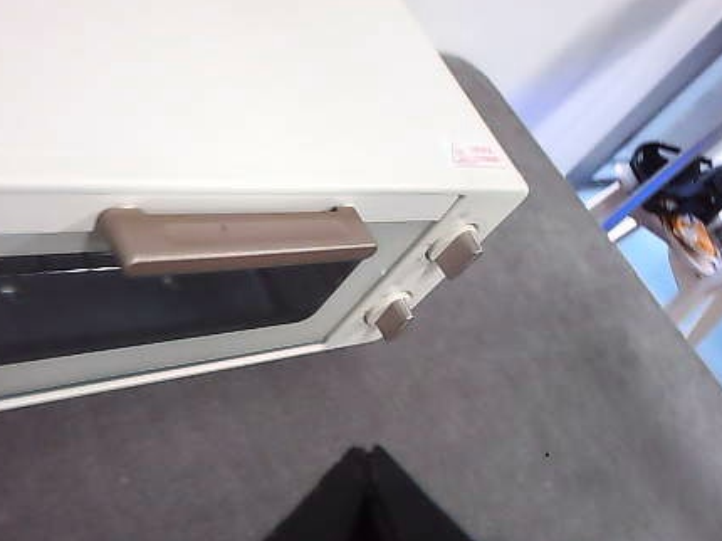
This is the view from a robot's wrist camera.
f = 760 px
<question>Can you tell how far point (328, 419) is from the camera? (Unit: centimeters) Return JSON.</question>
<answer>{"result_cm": 55}</answer>
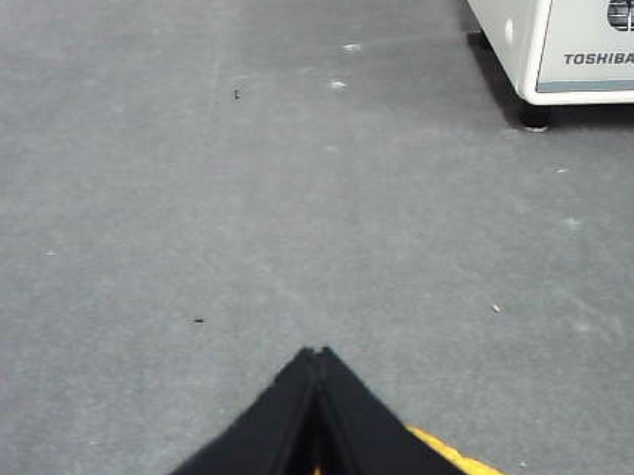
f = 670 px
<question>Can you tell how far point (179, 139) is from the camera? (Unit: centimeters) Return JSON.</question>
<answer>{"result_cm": 45}</answer>
